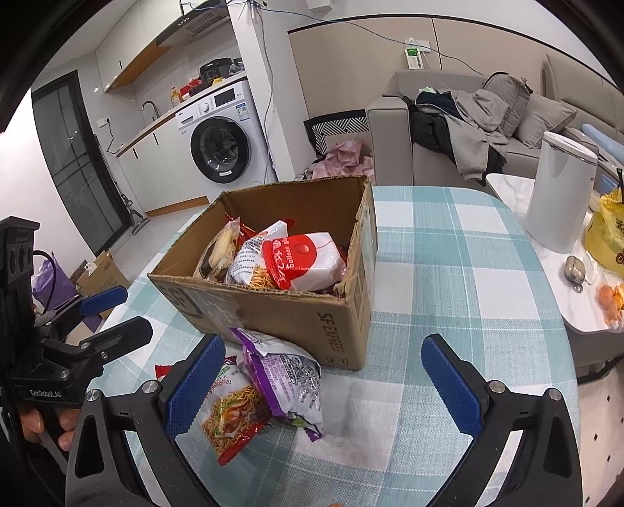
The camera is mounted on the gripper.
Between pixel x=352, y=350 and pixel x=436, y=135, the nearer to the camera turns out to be pixel x=352, y=350.
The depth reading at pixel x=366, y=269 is 181 mm.
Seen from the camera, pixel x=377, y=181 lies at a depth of 1133 mm.
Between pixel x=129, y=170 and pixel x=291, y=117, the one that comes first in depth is pixel x=291, y=117.
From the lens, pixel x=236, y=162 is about 1366 mm away.
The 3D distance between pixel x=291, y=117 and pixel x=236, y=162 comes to 466 mm.
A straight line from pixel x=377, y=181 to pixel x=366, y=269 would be 1078 mm long.
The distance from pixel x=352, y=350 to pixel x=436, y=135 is 1062 mm.
